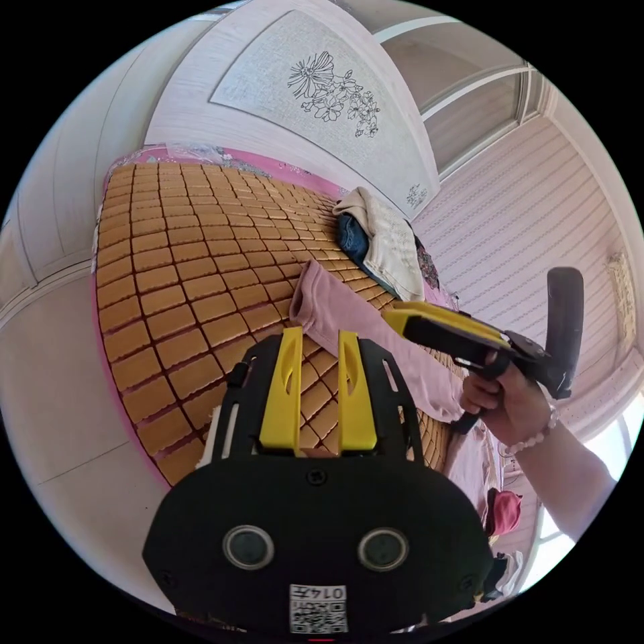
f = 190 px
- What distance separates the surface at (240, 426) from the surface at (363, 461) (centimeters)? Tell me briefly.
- Estimated: 4.7 cm.
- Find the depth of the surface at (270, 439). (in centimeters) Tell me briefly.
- About 6.0 cm.
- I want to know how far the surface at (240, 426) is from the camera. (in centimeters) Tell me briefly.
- It's about 6.3 cm away.
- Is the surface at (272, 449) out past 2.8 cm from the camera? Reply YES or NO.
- YES.
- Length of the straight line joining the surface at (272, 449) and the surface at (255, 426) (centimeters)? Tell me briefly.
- Best guess: 1.1 cm.
